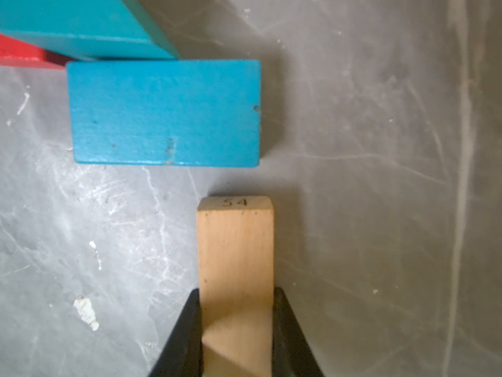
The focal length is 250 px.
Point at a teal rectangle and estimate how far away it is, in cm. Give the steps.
Pixel: (167, 112)
Opposite edges: (71, 115), (260, 113)
Span in pixels = √((260 - 71)² + (115 - 113)²) = 189 px
Physical span ≈ 5.9 cm
Depth = focal length × physical span / span in pixels = 250 × 5.9 / 189 = 7.8 cm
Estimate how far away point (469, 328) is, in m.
0.093
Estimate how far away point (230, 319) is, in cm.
7.9
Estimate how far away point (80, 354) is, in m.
0.108
